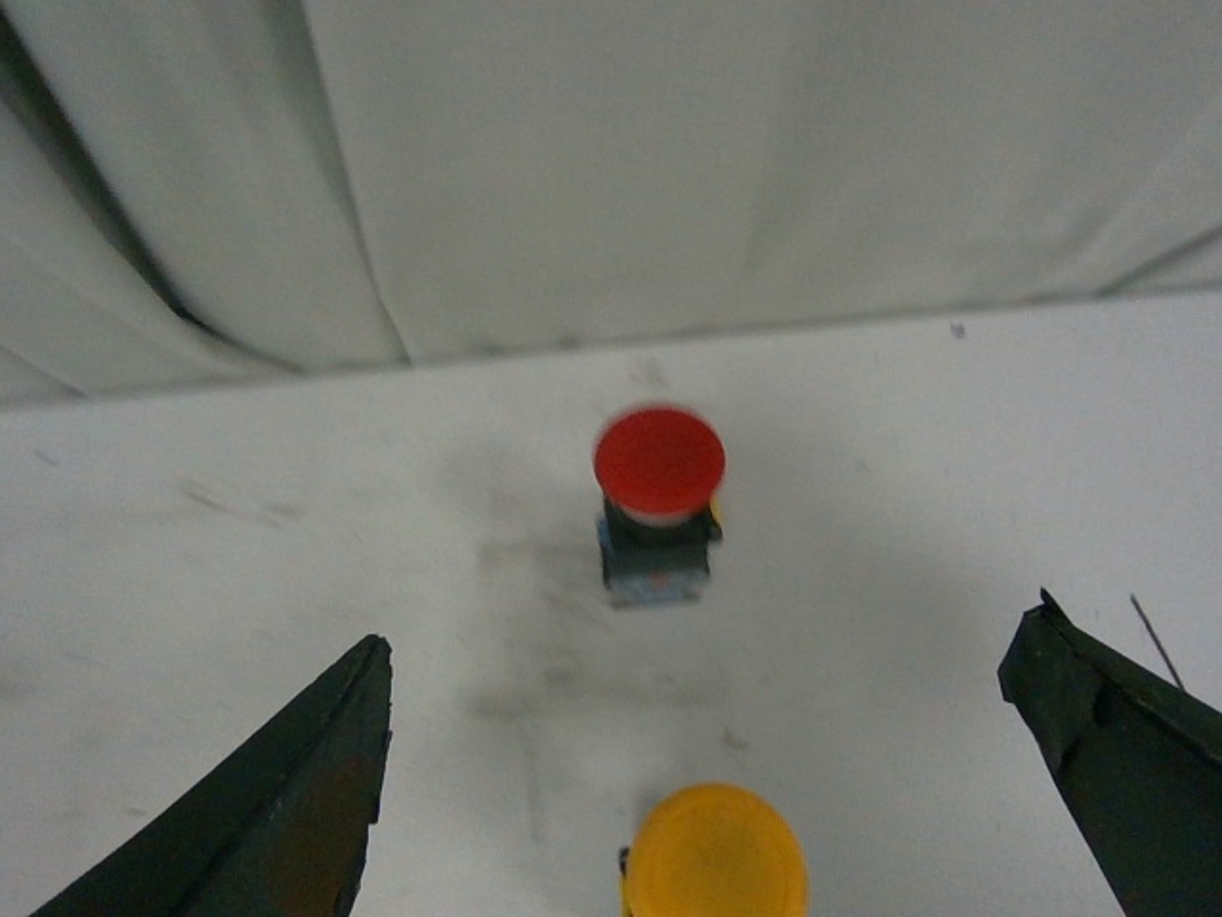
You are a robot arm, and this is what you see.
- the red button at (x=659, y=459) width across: 37 mm
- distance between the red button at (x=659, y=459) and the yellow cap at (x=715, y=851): 103 mm
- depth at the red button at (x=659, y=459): 220 mm
